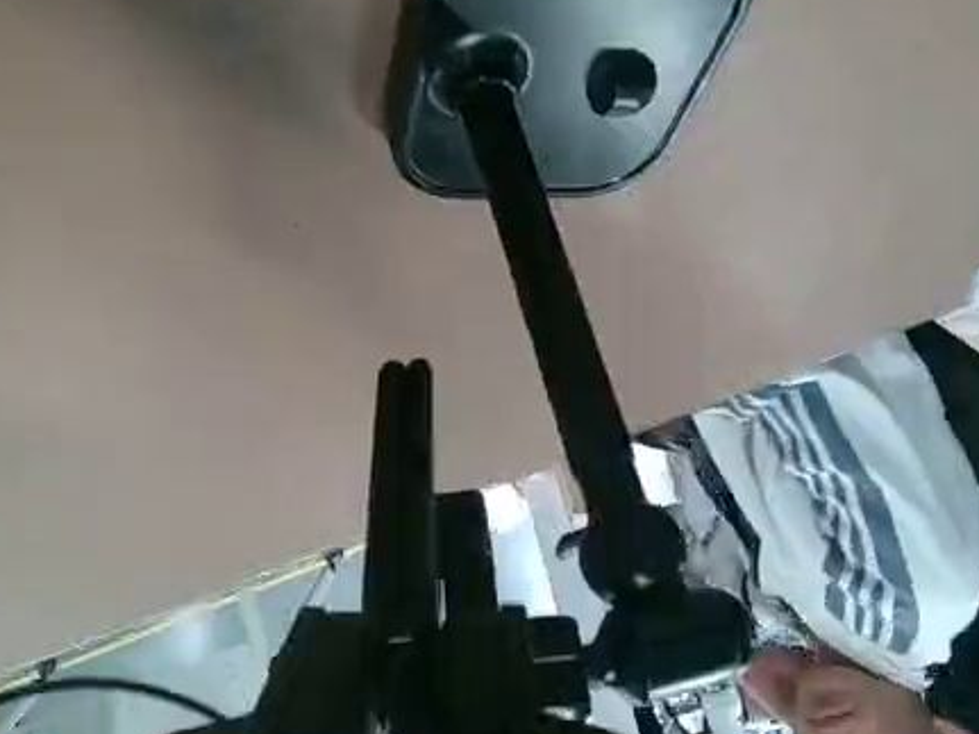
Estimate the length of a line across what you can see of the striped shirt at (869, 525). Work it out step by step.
Actual span: about 22.3 cm
Endpoints: (756, 571), (976, 484)
Span in pixels = sqrt((976 - 756)^2 + (571 - 484)^2) = 237 px
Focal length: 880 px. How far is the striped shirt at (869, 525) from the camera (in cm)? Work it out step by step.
Distance = focal length * actual span / span in pixels = 880 * 22.3 / 237 = 82.8 cm
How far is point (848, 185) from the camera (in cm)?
45.2
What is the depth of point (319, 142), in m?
0.35
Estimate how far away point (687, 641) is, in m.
0.21
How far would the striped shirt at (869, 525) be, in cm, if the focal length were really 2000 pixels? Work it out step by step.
Distance = focal length * actual span / span in pixels = 2000 * 22.3 / 237 = 188.2 cm
